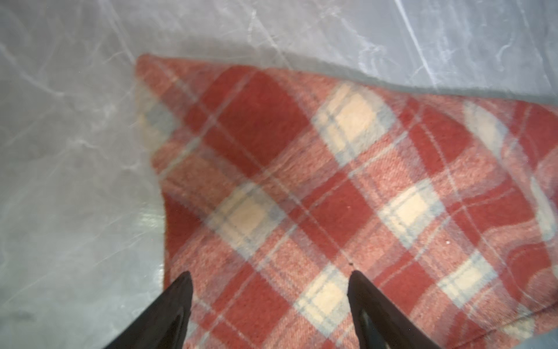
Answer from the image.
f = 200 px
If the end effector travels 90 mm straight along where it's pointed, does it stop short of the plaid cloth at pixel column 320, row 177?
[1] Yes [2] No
[2] No
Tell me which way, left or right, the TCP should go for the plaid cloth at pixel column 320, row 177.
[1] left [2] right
[2] right
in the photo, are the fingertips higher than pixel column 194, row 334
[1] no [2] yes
[2] yes
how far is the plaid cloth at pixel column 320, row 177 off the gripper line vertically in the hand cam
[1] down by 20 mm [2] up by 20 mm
[2] up by 20 mm
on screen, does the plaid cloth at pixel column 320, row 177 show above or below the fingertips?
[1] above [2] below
[1] above
